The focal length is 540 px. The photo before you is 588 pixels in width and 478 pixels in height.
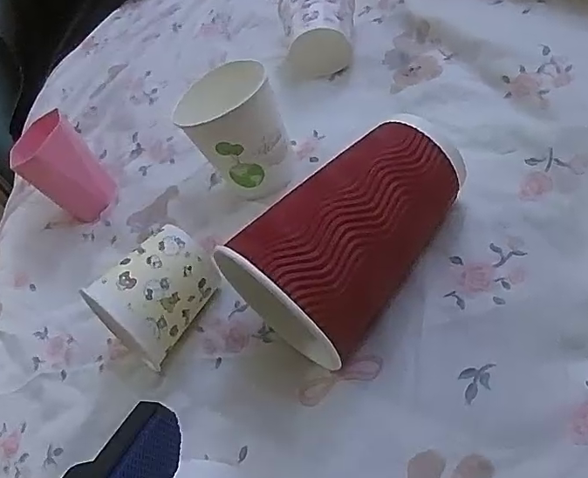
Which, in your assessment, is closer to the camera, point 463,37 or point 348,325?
point 348,325

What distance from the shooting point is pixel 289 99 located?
1.444 feet

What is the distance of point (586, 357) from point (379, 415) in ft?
0.342

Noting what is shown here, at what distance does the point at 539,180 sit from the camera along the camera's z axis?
0.926 feet

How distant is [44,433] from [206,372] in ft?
0.477

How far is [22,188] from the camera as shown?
536 millimetres

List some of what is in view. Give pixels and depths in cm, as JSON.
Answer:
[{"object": "red ribbed cup", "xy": [345, 234], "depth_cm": 24.7}, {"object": "green logo", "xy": [248, 176], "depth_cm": 36.4}, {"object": "pink plastic cup", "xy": [61, 163], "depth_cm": 43.1}, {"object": "small patterned cup", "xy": [318, 23], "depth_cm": 40.5}]

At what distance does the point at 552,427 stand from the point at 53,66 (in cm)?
76.8

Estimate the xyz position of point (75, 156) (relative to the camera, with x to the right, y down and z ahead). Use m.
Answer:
(-0.193, -0.071, 0.441)

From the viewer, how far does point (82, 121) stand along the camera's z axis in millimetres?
574

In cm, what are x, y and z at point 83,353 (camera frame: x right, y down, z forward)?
(-15.9, 8.2, 37.4)

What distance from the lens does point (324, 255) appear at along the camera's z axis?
0.241 m

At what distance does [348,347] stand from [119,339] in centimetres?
17.0

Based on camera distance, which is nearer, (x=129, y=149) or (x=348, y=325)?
(x=348, y=325)

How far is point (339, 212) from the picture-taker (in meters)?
0.251

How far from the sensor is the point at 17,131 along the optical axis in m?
0.636

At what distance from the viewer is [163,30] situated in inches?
24.68

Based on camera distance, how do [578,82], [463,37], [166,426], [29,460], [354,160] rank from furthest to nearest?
[463,37], [29,460], [578,82], [354,160], [166,426]
